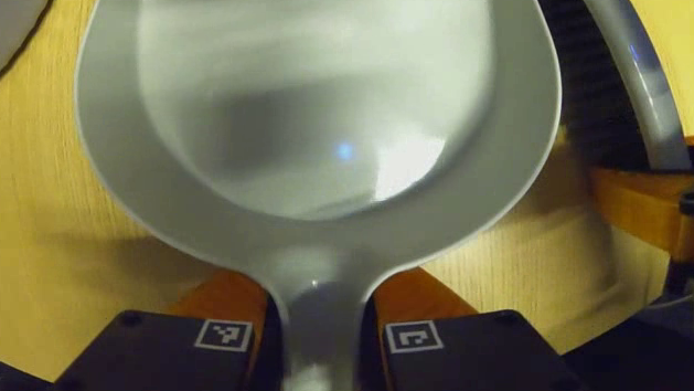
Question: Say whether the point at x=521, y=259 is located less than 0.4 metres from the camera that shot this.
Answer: yes

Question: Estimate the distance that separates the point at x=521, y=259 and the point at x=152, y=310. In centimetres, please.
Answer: 18.5 centimetres

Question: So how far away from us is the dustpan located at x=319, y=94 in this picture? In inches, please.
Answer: 5.4 inches

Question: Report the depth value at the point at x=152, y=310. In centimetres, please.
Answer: 15.3 centimetres

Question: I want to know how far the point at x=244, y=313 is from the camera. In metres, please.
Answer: 0.098 metres

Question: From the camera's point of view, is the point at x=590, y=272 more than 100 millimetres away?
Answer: yes

